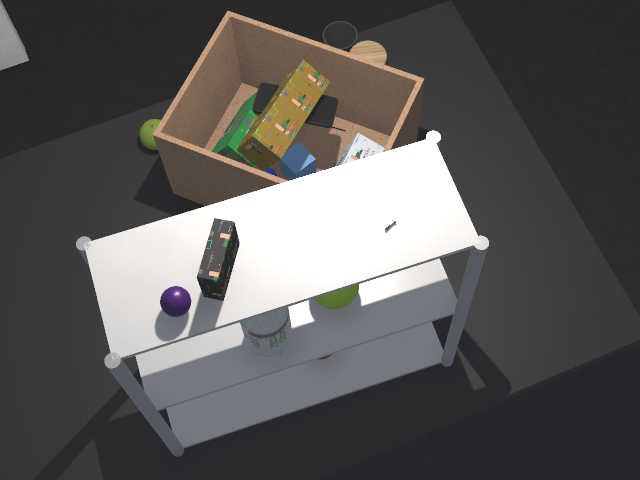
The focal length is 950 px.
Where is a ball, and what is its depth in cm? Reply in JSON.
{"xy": [175, 301], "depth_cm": 119.6}
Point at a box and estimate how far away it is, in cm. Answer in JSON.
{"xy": [218, 259], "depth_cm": 118.8}
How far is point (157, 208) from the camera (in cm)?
186.7
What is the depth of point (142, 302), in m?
1.238
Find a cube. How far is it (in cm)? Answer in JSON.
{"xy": [297, 162], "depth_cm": 183.9}
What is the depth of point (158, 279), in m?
1.251
